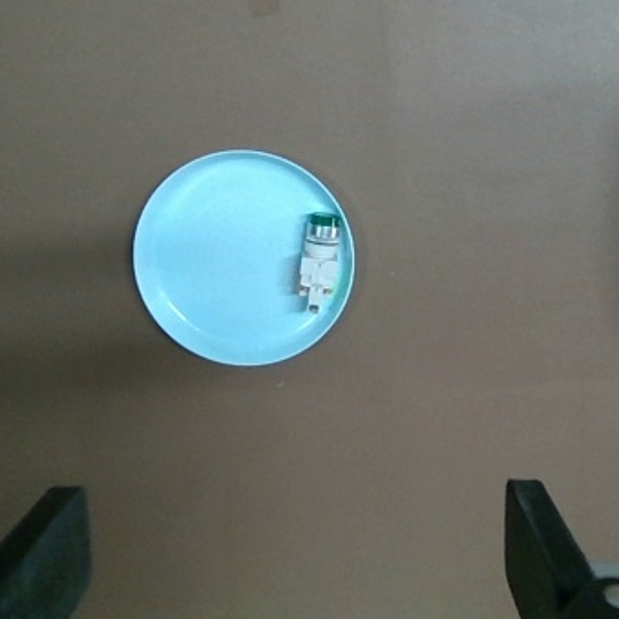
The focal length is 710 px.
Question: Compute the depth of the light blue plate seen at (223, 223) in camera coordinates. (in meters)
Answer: Roughly 0.599 m from the viewpoint.

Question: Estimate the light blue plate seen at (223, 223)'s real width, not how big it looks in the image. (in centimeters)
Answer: roughly 18.5 cm

